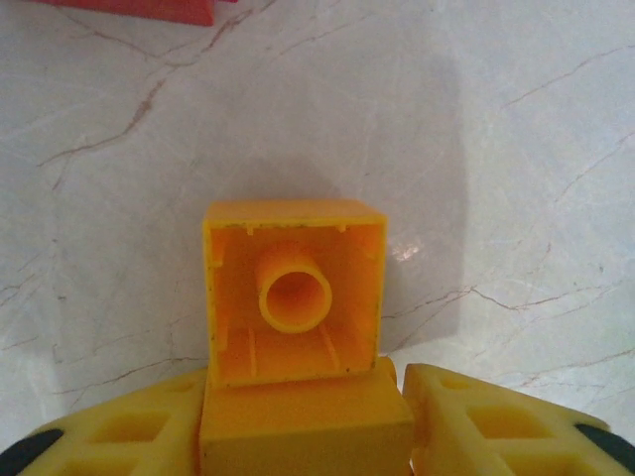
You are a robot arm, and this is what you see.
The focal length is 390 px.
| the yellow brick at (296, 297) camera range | 79 mm. |
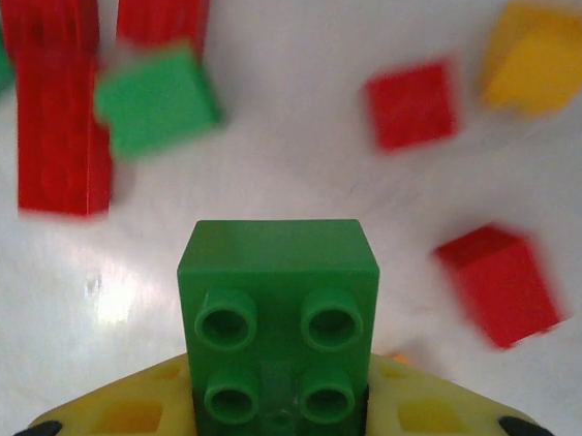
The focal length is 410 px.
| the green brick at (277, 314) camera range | 65 mm. |
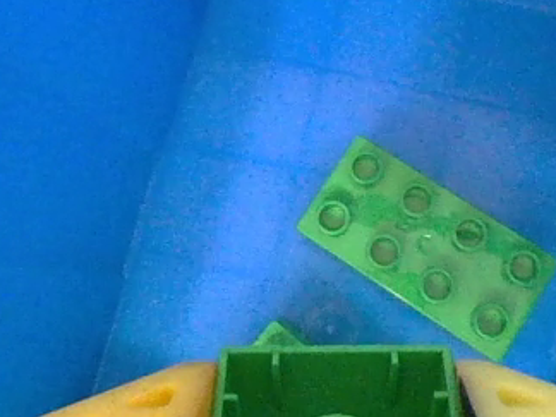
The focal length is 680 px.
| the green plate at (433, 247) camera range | 177 mm. |
